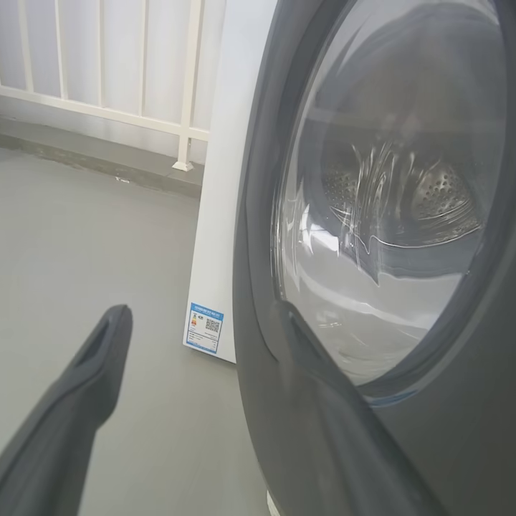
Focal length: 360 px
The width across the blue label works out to 65 millimeters.
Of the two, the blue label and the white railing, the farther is the white railing.
